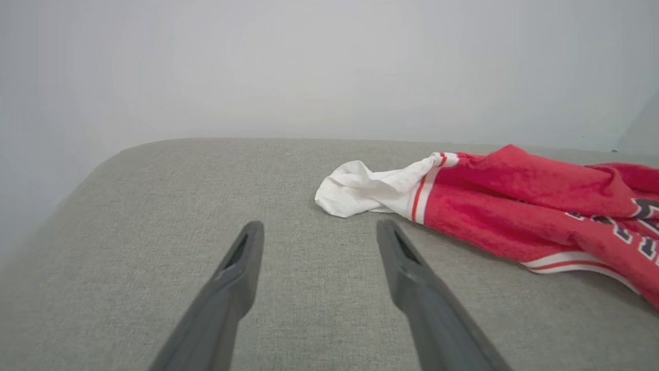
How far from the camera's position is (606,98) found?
0.60 m

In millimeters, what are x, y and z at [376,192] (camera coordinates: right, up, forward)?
(47, -8, 285)

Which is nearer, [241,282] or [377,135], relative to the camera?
[241,282]

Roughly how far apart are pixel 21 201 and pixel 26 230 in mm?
69

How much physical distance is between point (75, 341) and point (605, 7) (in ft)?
2.80

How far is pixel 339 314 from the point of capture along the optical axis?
207mm

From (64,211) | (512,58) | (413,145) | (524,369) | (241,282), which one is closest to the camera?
(241,282)

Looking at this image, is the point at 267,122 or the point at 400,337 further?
the point at 267,122

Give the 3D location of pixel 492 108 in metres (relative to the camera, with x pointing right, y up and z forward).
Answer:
(0.337, 0.158, 0.599)

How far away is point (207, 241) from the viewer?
0.852 feet

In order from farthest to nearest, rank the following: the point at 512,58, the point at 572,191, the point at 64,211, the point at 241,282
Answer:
the point at 512,58 > the point at 64,211 > the point at 572,191 > the point at 241,282

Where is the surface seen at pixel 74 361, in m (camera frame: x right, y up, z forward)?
(-0.179, -0.122, 0.176)

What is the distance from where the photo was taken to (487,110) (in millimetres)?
602

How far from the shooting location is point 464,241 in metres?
0.27

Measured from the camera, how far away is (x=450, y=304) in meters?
0.07

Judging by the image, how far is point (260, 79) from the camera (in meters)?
0.54

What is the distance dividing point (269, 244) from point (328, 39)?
396 mm

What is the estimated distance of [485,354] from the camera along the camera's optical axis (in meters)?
0.06

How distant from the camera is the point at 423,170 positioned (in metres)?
0.26

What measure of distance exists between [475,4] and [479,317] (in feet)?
1.65

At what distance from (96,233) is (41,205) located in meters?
0.60

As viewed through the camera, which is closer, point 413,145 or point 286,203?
point 286,203

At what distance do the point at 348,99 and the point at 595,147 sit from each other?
607 mm
